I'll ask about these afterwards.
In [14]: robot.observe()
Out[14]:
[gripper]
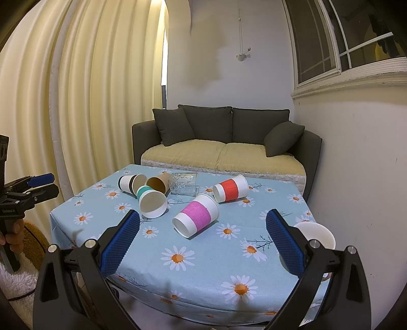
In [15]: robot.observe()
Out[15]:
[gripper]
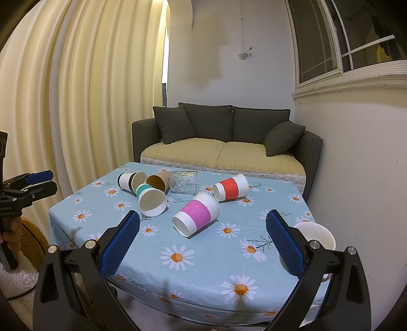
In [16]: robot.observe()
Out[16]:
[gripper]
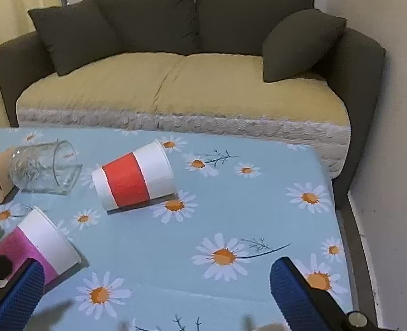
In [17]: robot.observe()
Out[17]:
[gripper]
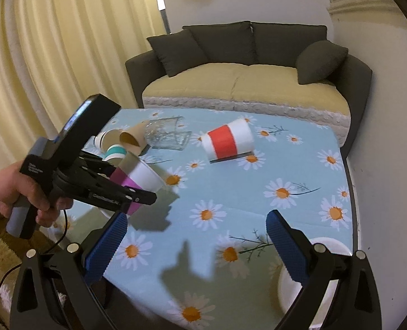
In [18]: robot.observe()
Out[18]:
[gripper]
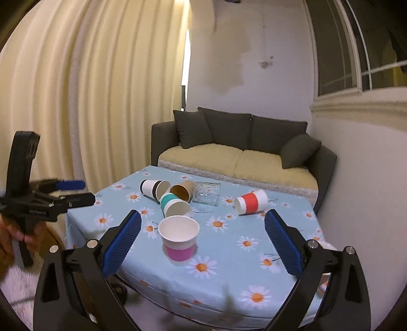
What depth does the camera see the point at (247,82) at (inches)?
54.4 inches
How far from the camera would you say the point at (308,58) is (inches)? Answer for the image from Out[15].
31.6 inches
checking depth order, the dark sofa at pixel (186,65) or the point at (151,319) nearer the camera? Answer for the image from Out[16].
the point at (151,319)
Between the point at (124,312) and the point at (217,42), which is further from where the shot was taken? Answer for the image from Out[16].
the point at (217,42)
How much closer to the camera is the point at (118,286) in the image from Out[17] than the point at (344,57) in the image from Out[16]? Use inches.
21.8 inches
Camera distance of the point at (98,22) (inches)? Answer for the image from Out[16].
41.9 inches
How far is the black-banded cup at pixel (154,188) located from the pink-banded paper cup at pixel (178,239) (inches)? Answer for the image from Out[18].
9.7 inches
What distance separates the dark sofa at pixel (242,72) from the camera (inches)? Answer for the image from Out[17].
35.3 inches
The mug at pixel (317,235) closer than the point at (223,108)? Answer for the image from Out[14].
yep
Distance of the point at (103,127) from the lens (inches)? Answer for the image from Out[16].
33.9 inches
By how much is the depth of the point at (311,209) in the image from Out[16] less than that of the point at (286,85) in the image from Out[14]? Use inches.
35.5 inches
